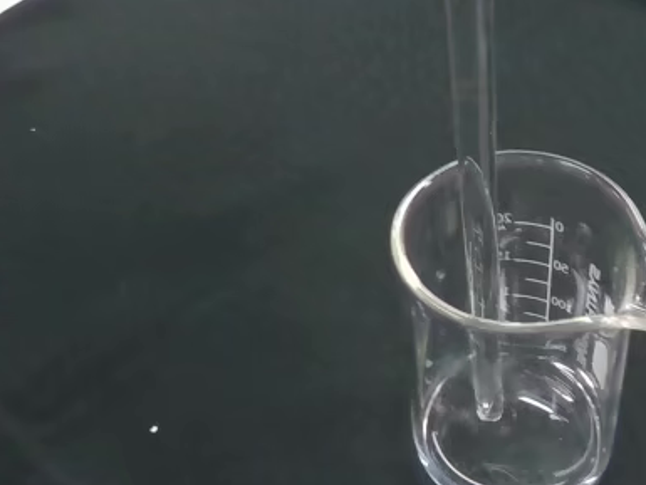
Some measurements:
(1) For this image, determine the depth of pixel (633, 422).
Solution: 0.344m.
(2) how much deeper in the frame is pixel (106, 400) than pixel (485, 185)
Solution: 0.080m.
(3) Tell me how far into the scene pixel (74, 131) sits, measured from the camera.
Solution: 0.478m.
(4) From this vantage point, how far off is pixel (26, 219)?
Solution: 0.440m.
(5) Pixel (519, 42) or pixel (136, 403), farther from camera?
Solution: Pixel (519, 42).
